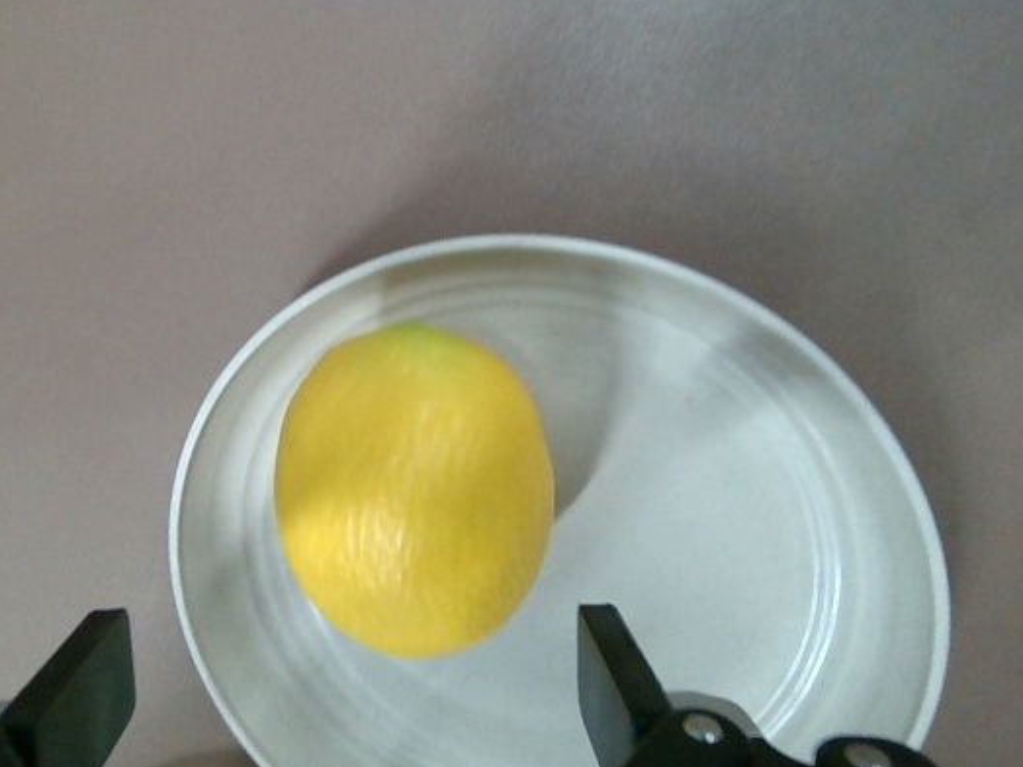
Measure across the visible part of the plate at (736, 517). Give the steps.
True span ≈ 18.9 cm
Opposite edges: (170, 577), (906, 458)
Span in pixels = √((906 − 170)² + (577 − 458)²) = 746 px
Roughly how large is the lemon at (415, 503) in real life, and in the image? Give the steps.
True span ≈ 7.9 cm
Opposite edges: (381, 329), (446, 653)
Span in pixels = √((446 − 381)² + (653 − 329)²) = 330 px
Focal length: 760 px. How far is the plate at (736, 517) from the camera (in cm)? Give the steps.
Distance = focal length × true span / span in pixels = 760 × 18.9 / 746 = 19.3 cm
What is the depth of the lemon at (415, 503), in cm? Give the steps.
Distance = focal length × true span / span in pixels = 760 × 7.9 / 330 = 18.2 cm
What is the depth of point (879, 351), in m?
0.184
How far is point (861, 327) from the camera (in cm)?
18.4
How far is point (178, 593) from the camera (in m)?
0.214
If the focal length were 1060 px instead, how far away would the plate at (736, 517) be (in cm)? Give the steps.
Distance = focal length × true span / span in pixels = 1060 × 18.9 / 746 = 26.9 cm
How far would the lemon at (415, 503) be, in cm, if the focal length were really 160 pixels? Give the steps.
Distance = focal length × true span / span in pixels = 160 × 7.9 / 330 = 3.8 cm
